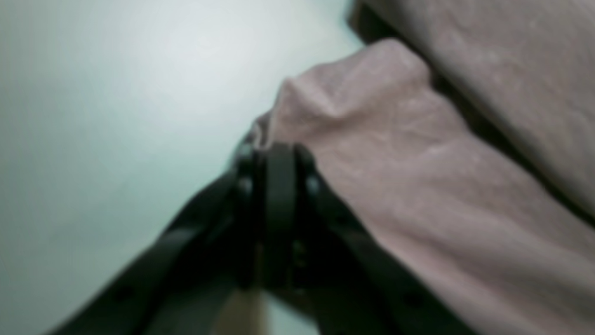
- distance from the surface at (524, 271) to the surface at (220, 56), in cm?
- Straight line: 16.4cm.
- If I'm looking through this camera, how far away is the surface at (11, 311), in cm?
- Roughly 9.8cm.
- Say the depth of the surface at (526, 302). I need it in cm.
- About 16.4cm.
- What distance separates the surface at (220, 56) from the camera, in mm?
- Approximately 141mm.
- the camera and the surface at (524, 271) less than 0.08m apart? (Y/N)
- N
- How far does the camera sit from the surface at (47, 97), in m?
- The depth is 0.113m.
